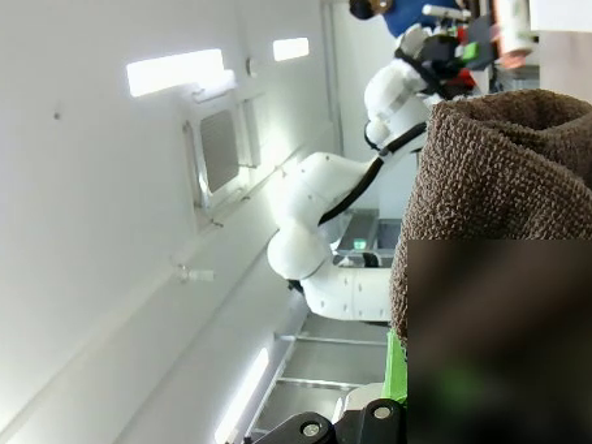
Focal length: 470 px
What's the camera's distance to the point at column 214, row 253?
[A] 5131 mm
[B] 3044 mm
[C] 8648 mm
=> B
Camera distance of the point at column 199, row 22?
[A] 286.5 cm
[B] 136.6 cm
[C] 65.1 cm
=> A
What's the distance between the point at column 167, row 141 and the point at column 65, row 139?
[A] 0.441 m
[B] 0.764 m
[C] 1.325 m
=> B
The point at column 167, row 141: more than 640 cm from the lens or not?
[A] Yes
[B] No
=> B
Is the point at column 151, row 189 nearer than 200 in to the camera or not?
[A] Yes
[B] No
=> A
